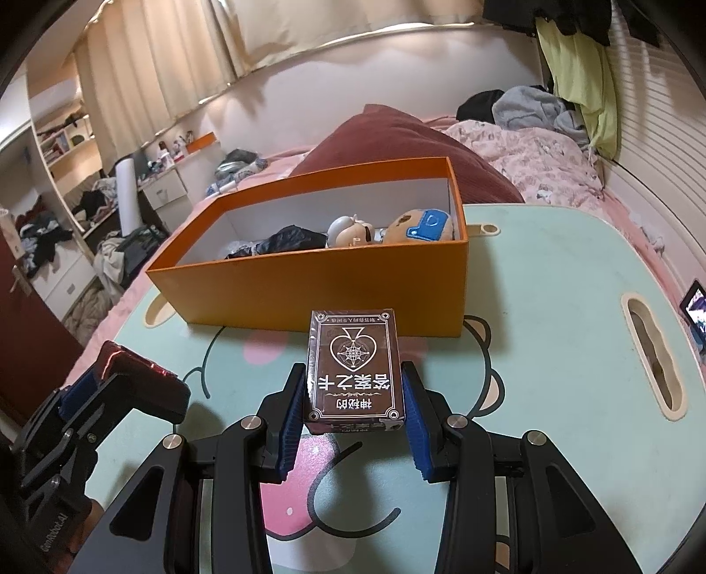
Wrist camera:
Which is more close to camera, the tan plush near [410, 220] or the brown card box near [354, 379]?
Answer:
the brown card box
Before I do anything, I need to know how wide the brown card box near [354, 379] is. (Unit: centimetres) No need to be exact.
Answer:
4 centimetres
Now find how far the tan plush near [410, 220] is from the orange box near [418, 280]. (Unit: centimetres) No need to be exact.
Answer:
8 centimetres
